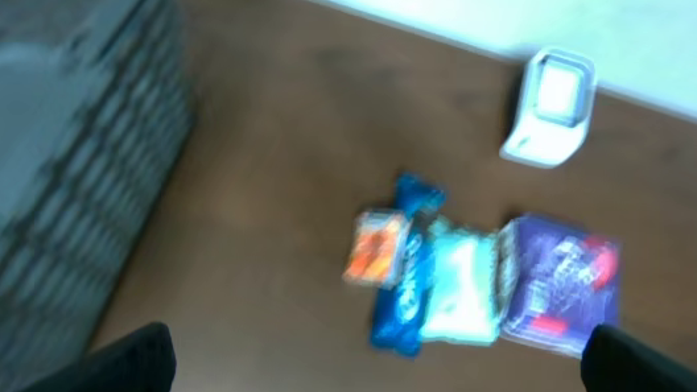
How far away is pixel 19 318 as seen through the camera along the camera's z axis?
26.2 centimetres

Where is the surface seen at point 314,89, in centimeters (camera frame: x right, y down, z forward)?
(-4.2, -13.7, 55.3)

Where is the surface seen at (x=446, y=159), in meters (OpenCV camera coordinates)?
(0.127, -0.047, 0.545)

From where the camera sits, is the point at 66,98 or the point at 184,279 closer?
the point at 66,98

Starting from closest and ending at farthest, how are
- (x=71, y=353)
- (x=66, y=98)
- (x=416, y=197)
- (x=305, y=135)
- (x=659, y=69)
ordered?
(x=66, y=98), (x=71, y=353), (x=416, y=197), (x=305, y=135), (x=659, y=69)

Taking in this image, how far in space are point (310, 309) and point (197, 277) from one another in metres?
0.12

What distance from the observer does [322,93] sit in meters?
0.55

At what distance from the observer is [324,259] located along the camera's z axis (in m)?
0.48

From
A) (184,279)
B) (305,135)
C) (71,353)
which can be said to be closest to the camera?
(71,353)

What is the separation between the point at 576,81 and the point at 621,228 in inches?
8.09

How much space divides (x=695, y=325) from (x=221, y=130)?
63.6 cm

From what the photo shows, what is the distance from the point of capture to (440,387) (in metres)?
0.45

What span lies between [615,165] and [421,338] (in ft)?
1.24

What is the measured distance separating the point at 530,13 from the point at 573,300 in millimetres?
363

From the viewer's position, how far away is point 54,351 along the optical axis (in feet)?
1.10

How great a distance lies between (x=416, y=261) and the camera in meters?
0.45

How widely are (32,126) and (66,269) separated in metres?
0.12

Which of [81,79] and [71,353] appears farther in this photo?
[71,353]

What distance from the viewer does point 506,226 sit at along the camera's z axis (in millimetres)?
496

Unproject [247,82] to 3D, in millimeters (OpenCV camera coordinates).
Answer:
(-125, -142, 543)

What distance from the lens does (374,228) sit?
46.1 cm

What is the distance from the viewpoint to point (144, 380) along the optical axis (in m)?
0.09
